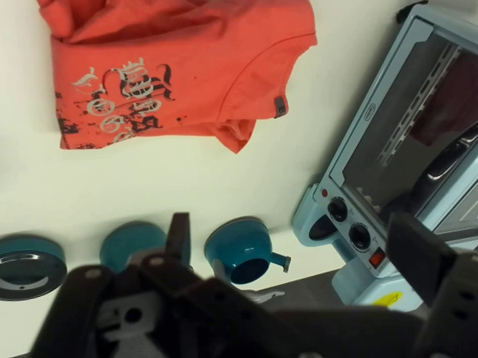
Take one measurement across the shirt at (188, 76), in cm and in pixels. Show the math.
Real size ~ 25.4 cm
Edges: (53, 76), (289, 76)
Size in the image = 289 - 53 = 236 px
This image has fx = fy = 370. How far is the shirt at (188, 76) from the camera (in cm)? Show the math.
Distance from the camera = focal length * real size / size in the image = 370 * 25.4 / 236 = 39.8 cm
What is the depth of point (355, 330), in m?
0.088
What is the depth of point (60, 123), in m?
0.363
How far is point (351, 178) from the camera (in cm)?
56.3
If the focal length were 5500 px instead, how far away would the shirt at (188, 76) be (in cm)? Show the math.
Distance from the camera = focal length * real size / size in the image = 5500 * 25.4 / 236 = 591.9 cm
